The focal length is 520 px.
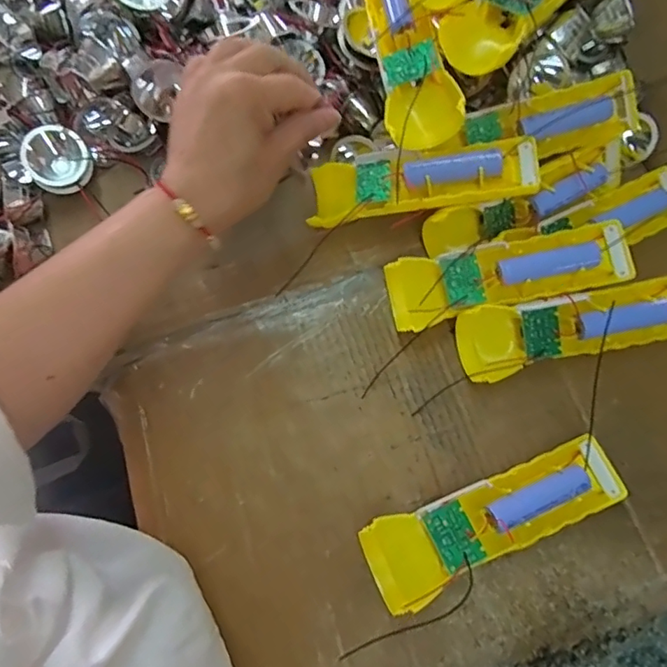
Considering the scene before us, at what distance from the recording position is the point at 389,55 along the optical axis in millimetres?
353

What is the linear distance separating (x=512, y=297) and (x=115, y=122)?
0.324 m

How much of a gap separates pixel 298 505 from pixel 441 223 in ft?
0.701

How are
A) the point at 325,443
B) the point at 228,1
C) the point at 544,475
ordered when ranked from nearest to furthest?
the point at 544,475
the point at 325,443
the point at 228,1

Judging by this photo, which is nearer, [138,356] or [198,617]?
[198,617]

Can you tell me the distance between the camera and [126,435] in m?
0.360

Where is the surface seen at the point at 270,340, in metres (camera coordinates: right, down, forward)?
(-0.045, 0.005, 0.379)

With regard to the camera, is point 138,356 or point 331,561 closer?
point 331,561

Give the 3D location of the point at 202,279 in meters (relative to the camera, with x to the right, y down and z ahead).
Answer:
(-0.097, -0.040, 0.387)

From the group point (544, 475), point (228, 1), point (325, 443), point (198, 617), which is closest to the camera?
point (198, 617)

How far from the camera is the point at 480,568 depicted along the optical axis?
321mm

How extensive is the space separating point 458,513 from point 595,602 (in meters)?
0.097

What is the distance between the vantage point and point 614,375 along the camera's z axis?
1.167ft

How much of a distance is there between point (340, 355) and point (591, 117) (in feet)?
0.774

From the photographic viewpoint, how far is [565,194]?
36.7 cm

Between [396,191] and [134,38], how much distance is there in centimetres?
22.4

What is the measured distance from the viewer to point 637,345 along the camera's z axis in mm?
353

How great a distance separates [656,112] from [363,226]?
218mm

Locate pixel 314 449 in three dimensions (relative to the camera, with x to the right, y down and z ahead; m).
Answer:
(-0.012, 0.078, 0.349)

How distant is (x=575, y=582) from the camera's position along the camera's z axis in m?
0.314

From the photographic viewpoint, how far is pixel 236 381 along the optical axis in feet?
1.216

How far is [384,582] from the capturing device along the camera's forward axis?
11.80 inches

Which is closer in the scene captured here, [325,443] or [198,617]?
[198,617]
